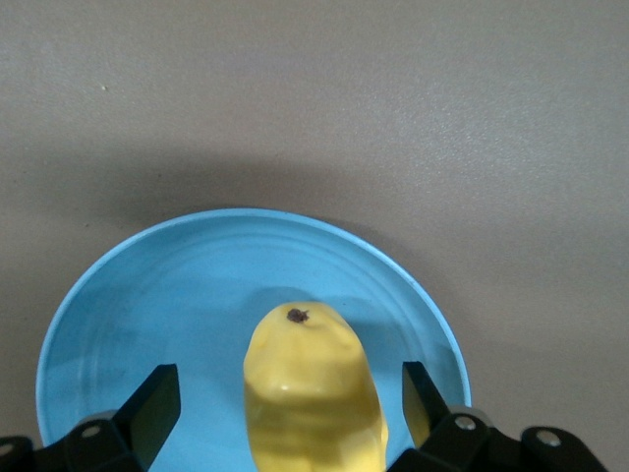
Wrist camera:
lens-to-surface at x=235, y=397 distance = 18.8 cm
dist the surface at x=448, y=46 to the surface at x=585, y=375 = 17.0 cm
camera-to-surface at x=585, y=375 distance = 18.6 cm
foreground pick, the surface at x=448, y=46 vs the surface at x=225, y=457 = The surface at x=448, y=46
